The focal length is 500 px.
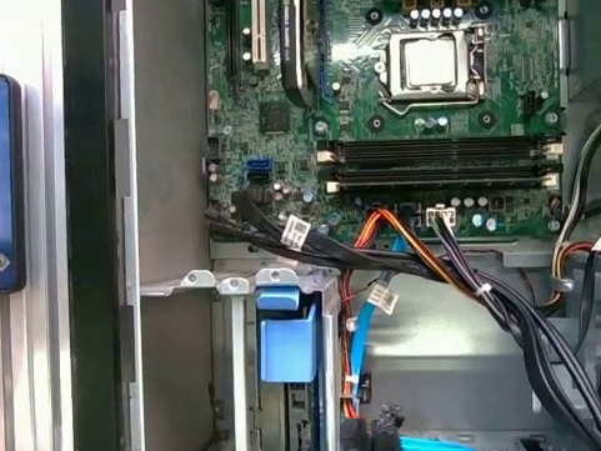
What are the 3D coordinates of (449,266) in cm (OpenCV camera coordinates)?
(8.8, 2.4, 28.6)

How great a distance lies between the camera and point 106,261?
7.90 inches

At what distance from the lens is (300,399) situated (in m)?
0.211

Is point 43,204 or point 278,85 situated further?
point 43,204

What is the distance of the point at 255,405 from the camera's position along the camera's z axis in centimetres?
21.5

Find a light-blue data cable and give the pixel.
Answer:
[379, 304]

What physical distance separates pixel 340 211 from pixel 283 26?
0.124 metres

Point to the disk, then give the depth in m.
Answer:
[286, 340], 0.206 m

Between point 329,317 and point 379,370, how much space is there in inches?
6.30

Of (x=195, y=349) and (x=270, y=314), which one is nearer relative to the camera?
(x=270, y=314)

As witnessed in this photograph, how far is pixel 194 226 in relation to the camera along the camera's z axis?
331mm

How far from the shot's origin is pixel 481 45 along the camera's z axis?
330mm

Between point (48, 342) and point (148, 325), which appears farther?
point (48, 342)

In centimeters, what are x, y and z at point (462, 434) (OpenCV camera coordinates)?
(11.7, 15.1, 34.2)

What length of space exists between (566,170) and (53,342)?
0.404 metres

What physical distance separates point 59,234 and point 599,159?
401 millimetres

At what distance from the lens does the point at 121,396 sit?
204 millimetres

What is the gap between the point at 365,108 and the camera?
0.343 metres

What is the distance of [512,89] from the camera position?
1.077 ft
